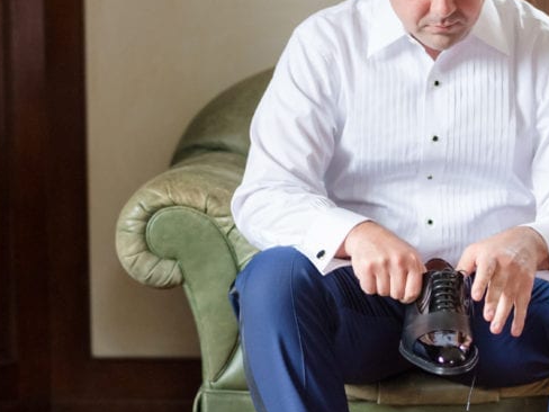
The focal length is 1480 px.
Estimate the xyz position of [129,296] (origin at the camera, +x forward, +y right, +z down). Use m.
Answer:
(3.32, -0.33, 0.20)

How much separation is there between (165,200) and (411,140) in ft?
1.36

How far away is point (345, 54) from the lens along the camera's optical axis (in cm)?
236

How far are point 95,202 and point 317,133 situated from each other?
1.10 meters

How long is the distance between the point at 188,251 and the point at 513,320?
1.99 feet

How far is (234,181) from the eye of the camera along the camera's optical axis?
2.54 m

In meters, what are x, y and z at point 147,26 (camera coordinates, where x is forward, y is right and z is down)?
(3.28, -0.28, -0.40)

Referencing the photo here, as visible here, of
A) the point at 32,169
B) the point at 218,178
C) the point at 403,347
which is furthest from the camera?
the point at 32,169

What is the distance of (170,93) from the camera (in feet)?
10.8

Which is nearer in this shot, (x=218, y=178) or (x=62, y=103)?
(x=218, y=178)

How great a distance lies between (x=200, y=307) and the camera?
8.03 feet

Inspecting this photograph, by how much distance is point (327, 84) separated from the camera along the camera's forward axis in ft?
7.69

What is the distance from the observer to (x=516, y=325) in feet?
6.69

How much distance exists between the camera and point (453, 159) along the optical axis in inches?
91.9

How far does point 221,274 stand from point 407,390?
0.36 metres

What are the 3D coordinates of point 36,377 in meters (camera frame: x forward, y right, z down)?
(3.33, -0.54, 0.39)

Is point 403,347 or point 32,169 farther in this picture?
point 32,169

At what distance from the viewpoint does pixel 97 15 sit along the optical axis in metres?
3.27

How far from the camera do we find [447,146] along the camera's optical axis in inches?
91.8

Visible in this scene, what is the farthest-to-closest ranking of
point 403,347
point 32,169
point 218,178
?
point 32,169
point 218,178
point 403,347

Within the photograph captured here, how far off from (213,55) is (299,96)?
1.01m

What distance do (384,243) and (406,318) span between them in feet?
0.36

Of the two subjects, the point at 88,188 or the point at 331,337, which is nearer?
the point at 331,337
